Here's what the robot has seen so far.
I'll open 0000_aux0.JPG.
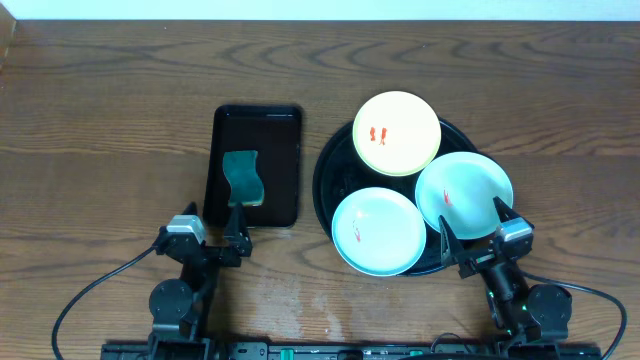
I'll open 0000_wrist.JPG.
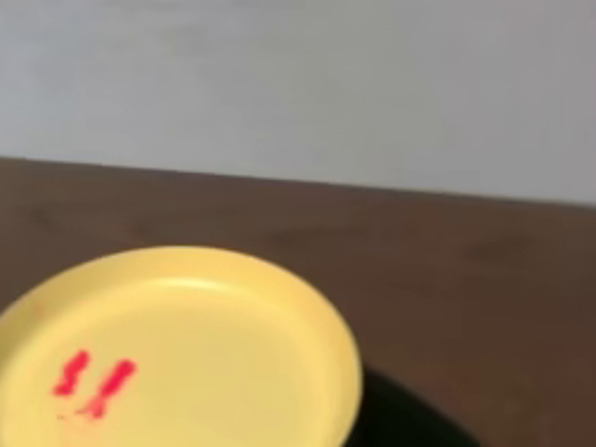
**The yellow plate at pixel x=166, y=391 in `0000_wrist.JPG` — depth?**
Somewhere near 35.7 cm.

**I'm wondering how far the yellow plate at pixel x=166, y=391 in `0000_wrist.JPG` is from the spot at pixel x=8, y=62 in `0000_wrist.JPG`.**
Around 40.0 cm, point to point.

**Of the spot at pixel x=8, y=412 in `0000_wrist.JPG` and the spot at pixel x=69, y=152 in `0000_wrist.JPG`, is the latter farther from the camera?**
Yep.

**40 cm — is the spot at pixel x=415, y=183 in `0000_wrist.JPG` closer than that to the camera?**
Nope.

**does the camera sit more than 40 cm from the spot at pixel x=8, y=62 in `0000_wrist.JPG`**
Yep.

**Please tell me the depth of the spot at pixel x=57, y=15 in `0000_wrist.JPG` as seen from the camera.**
It's about 61.0 cm away.

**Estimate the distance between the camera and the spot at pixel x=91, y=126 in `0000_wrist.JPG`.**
It's roughly 64.8 cm from the lens.

